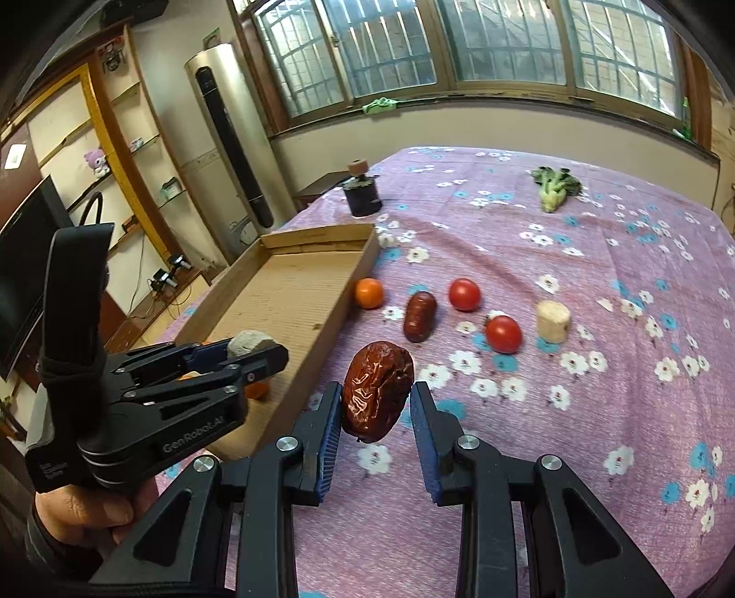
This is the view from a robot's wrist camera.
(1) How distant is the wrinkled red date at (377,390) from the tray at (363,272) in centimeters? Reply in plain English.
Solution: My estimate is 21.7 cm.
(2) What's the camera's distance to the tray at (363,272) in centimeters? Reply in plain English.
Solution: The depth is 31.3 cm.
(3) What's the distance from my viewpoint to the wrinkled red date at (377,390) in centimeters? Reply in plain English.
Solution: It's 11.1 cm away.
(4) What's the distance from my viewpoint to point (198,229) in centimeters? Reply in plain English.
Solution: It's roughly 175.1 cm from the lens.
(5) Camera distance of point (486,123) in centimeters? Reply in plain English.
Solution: Point (486,123) sits about 101.3 cm away.
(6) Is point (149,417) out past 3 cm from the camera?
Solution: yes
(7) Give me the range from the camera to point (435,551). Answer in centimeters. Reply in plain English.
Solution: Roughly 12.9 cm from the viewpoint.
